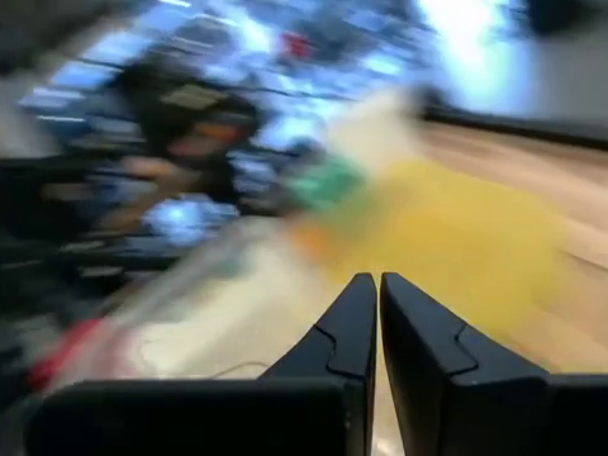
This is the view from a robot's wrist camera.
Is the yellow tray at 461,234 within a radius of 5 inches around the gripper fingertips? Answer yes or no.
no

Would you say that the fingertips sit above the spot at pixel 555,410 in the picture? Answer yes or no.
yes

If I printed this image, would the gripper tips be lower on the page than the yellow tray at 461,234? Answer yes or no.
yes

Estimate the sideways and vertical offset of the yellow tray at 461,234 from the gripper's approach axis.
right by 4.3 inches, down by 4.1 inches

